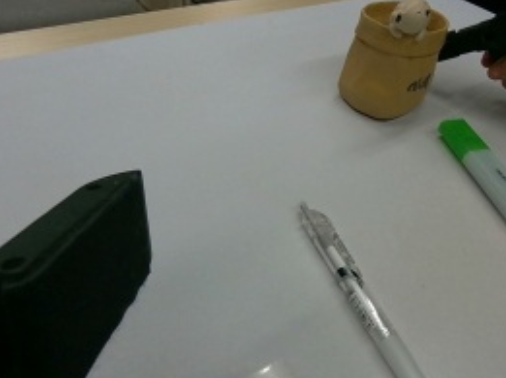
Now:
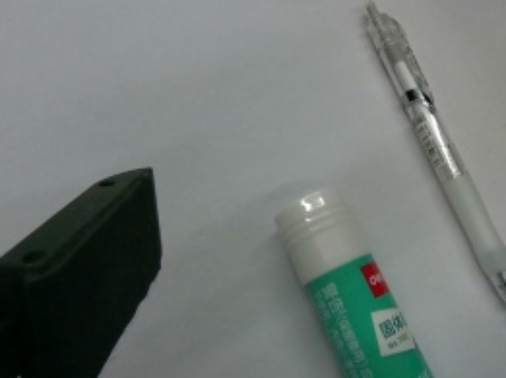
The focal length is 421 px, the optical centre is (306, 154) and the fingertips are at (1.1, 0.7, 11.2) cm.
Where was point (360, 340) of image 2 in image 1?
out of view
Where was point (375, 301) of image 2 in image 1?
out of view
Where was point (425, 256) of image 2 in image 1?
out of view
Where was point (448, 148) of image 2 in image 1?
[377, 312]
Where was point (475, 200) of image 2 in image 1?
[405, 355]
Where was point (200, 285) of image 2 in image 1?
out of view
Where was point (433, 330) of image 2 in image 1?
out of view
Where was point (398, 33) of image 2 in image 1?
[326, 224]
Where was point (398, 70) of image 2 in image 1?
[329, 253]
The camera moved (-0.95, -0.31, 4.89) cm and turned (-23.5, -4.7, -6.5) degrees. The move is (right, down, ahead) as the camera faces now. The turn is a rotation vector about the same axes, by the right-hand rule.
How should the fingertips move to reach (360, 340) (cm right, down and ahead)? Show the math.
Same point in image 1: out of view, so can't triangulate
Depth by eye ≈ 12.1 cm
Right of the camera = (x - centre x) × depth / focal length = (360 - 306) × 12.1 / 421 = 1.6 cm
Down from the camera = (y - centre y) × depth / focal length = (340 - 154) × 12.1 / 421 = 5.3 cm
Offset = (right, down, depth) - fingertips = (1.6, 5.3, 12.1) - (1.1, 0.7, 11.2) = (0.5, 4.6, 0.9) cm
Would closing now pinch that exact spot? no
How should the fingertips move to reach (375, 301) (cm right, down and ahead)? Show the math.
Same point in image 1: out of view, so can't triangulate
Depth by eye ≈ 12.5 cm
Right of the camera = (x - centre x) × depth / focal length = (375 - 306) × 12.5 / 421 = 2.0 cm
Down from the camera = (y - centre y) × depth / focal length = (301 - 154) × 12.5 / 421 = 4.4 cm
Offset = (right, down, depth) - fingertips = (2.0, 4.4, 12.5) - (1.1, 0.7, 11.2) = (0.9, 3.7, 1.3) cm
Would closing now pinch that exact spot? no
